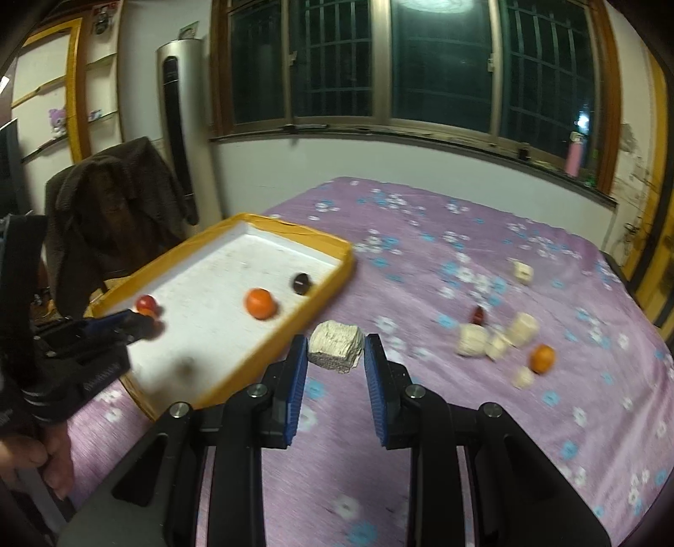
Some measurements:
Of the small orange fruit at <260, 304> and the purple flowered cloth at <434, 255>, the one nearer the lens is the small orange fruit.
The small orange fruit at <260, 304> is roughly 3 cm across.
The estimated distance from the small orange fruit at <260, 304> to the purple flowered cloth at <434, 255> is 26 cm.
